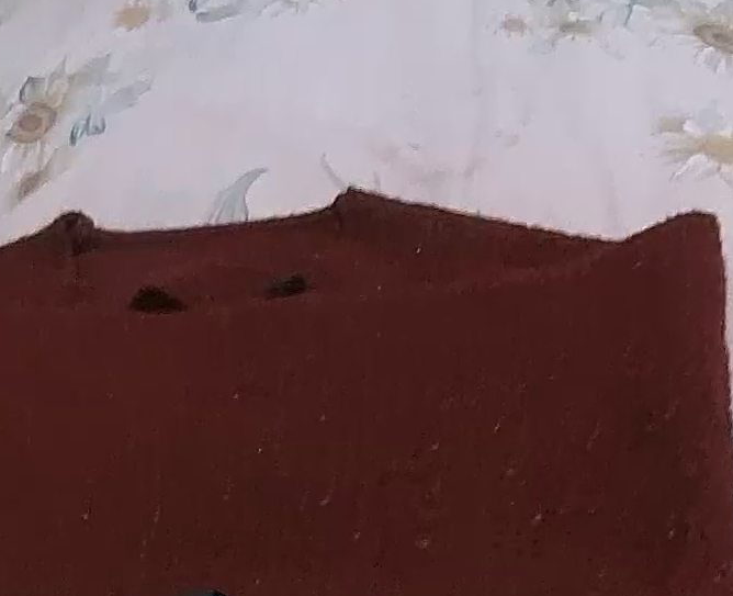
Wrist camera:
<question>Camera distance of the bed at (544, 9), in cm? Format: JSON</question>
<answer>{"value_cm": 47.8}</answer>
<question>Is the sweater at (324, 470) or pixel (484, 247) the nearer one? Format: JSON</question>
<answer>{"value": "sweater at (324, 470)"}</answer>
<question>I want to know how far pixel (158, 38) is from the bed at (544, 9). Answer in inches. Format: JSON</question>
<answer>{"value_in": 13.6}</answer>
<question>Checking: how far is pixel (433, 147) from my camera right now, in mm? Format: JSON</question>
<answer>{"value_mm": 373}</answer>
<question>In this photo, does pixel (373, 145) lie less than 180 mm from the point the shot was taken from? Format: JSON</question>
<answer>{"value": false}</answer>
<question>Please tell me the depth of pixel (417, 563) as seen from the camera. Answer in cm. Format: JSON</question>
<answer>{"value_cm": 20.7}</answer>
